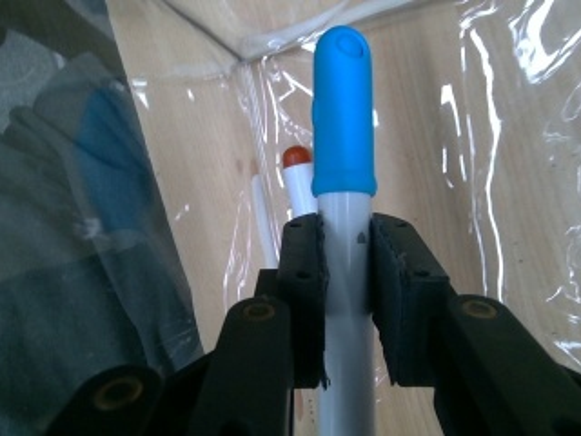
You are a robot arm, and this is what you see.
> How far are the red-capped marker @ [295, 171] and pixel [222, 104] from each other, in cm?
5.8cm
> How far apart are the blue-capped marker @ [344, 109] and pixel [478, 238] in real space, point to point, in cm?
11.3cm
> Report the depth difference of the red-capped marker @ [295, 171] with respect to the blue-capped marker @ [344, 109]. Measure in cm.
8.3cm
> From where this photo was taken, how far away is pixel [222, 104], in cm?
21.1cm
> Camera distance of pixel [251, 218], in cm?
21.2cm
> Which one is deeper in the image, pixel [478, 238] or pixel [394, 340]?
Pixel [478, 238]
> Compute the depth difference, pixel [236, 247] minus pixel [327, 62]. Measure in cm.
10.7cm
